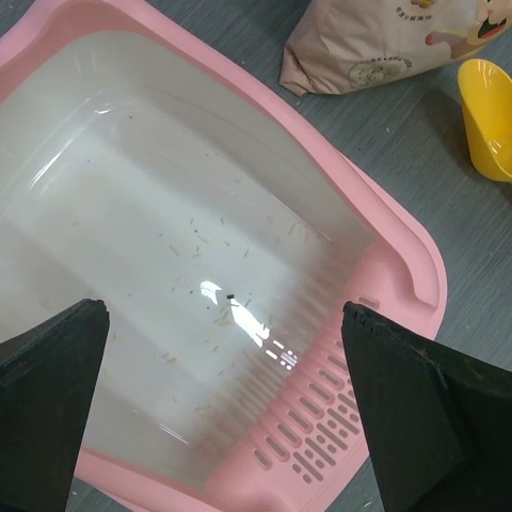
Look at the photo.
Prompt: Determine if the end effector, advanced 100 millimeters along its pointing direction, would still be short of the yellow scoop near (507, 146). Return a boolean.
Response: True

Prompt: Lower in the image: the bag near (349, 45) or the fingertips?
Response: The fingertips

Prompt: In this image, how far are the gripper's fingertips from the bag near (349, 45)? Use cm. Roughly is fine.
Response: 27 centimeters

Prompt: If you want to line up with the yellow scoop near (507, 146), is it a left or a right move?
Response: Right

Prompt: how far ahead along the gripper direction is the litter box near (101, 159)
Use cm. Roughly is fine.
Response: 22 centimeters

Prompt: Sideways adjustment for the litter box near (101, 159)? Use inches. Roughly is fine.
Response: Left: 4 inches

